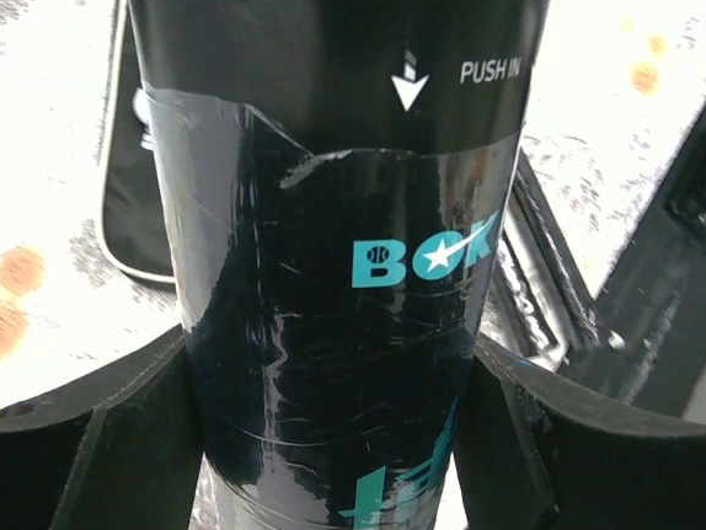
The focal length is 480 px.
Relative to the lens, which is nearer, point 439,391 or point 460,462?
point 439,391

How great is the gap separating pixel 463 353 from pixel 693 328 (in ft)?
1.431

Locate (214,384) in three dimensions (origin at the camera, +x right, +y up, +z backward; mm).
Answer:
(-27, -24, -94)

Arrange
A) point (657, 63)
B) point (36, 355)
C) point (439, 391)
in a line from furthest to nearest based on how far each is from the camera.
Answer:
point (657, 63), point (36, 355), point (439, 391)

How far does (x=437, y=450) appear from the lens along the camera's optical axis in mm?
102

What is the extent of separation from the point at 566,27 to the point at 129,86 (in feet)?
1.226

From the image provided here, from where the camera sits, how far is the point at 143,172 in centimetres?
30.2

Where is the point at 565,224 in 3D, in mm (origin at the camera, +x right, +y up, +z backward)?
(176, 34, -407)

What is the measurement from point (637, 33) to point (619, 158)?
0.129 m

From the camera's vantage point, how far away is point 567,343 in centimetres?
39.1

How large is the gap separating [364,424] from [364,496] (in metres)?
0.020

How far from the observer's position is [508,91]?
0.214 feet

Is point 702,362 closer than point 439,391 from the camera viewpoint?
No

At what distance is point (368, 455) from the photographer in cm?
9.0

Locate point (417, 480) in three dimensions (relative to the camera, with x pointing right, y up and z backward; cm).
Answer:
(1.3, -4.5, -10.1)

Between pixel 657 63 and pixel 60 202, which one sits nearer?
pixel 60 202

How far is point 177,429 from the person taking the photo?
10.8 centimetres

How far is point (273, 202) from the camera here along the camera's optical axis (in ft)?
0.215

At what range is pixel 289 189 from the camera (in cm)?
6.4

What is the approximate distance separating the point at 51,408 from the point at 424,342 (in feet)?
0.196

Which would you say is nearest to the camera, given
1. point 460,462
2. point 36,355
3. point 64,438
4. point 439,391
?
point 64,438

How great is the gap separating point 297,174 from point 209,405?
6.1 cm

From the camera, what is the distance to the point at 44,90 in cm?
31.0
